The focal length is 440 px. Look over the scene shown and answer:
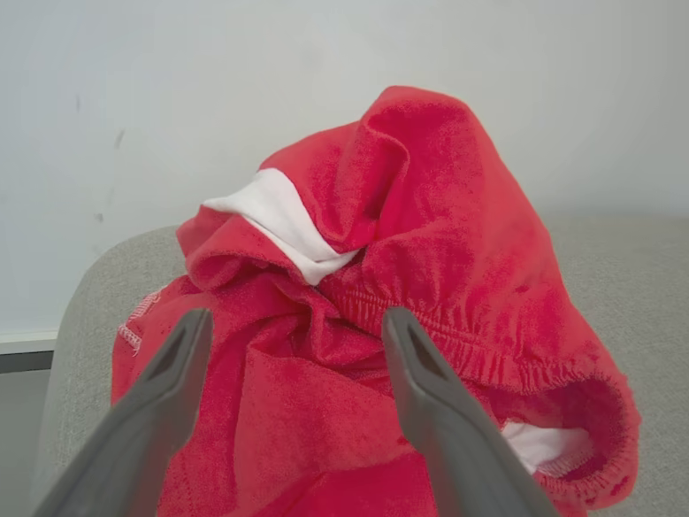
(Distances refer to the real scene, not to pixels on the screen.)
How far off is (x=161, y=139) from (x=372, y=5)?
0.788 feet

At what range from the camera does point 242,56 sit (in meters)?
0.41

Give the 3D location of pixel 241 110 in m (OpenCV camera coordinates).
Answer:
(-0.105, -0.149, 0.443)

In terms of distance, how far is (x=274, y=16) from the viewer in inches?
15.82

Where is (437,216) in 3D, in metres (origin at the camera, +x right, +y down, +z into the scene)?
(0.033, -0.015, 0.157)

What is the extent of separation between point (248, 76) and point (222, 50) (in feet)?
0.11

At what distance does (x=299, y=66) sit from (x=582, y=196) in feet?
1.43

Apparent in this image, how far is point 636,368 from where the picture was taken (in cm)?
26.4

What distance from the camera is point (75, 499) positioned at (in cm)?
5.5

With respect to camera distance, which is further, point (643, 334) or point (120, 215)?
point (120, 215)

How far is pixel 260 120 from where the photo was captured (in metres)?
0.45

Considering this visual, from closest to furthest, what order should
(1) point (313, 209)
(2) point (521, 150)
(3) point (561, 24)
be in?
1. (1) point (313, 209)
2. (3) point (561, 24)
3. (2) point (521, 150)

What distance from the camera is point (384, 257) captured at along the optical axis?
0.15 meters

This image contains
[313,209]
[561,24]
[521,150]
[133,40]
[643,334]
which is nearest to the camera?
[313,209]

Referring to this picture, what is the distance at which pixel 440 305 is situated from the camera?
152mm

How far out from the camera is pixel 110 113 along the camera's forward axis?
0.41 metres

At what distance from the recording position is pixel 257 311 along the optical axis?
0.16m

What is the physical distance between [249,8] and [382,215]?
32.5 cm

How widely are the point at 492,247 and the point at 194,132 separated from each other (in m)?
0.38

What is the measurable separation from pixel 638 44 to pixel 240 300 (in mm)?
560

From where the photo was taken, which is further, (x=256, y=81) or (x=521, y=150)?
(x=521, y=150)

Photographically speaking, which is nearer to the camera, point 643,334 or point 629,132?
point 643,334

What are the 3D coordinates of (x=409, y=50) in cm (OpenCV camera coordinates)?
(6.2, -20.5, 45.0)
